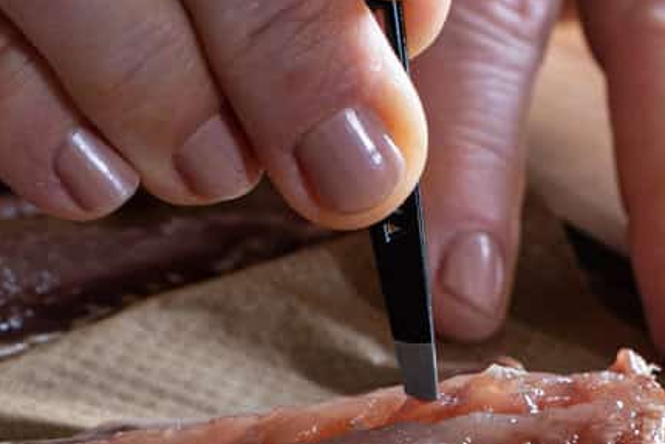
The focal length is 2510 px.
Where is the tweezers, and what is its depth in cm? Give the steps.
Location: (405, 254)
Edge pixels: (387, 0), (415, 396)
Span in pixels = √((415 − 387)² + (396 − 0)²) = 397 px
Real span ≈ 5.0 cm
Distance from the camera = focal length × real span / span in pixels = 2510 × 5.0 / 397 = 31.6 cm
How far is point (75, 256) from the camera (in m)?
0.373
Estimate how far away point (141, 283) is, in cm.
37.2
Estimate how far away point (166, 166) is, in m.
0.308
